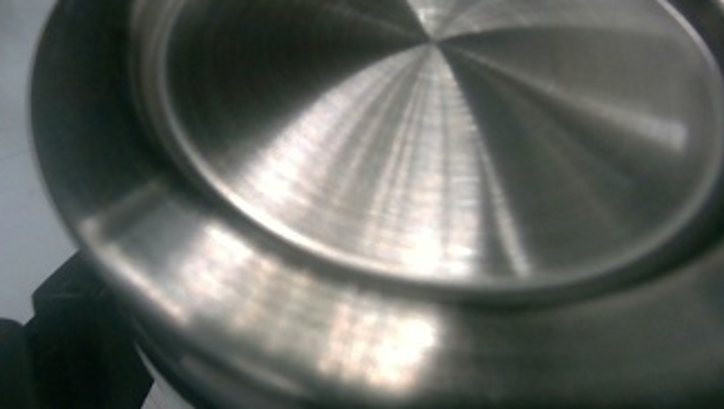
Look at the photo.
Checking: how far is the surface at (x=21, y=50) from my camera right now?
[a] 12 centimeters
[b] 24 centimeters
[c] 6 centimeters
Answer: b
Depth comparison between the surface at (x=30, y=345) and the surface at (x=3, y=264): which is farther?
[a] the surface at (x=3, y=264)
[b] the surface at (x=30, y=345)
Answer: a
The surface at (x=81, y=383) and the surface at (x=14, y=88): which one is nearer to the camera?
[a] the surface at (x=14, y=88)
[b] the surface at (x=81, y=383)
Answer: b
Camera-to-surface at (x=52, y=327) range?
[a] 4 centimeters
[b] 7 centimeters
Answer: b
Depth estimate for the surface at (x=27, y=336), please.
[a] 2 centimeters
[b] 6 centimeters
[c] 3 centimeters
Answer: b
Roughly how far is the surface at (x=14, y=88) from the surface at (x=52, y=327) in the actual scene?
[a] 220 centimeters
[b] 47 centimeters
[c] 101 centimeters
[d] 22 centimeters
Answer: d
